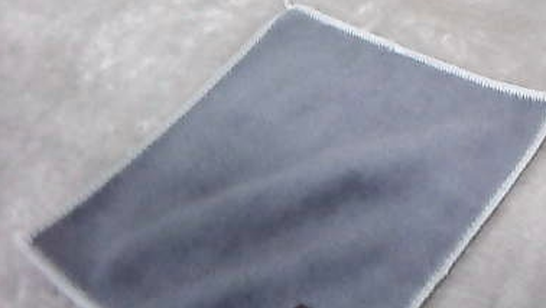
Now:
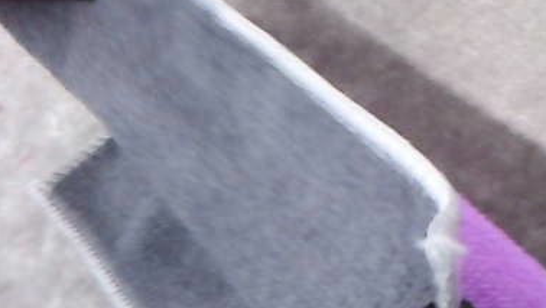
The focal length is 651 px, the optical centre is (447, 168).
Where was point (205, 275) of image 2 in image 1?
[162, 288]
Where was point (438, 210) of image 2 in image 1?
moved
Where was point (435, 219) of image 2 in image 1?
moved
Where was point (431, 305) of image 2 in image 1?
on the gripper
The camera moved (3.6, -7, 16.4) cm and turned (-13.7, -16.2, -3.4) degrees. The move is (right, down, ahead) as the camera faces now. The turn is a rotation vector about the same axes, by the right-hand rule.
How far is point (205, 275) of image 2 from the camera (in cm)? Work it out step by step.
Match in image 1: (162, 288)
Lens distortion: small
With the camera's turn undone = (162, 288) rotated by (13.7, 16.2, 3.4) degrees = (363, 117)
Parallax in x = 363 - 205 = 158 px
Pixels from centre = 363 - 447 = -84 px
Depth = (focal length · move right - pixels from centre · move ahead) / parallax = (651 · 3.6 - (-84) · 16.4) / 158 = (2343.6 - (-1377.6)) / 158 = 3721.2 / 158 = 23.6 cm
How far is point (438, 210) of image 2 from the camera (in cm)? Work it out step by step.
Match in image 1: it moved, so can't triangulate
Depth by eye ≈ 13.7 cm
